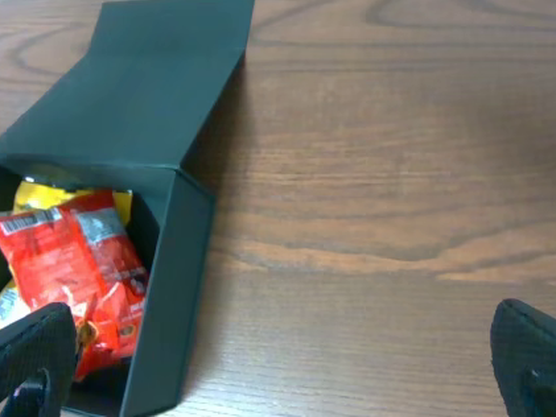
The Euclidean distance from the gripper fingertips to the lid at (120, 112) is 0.345 metres.
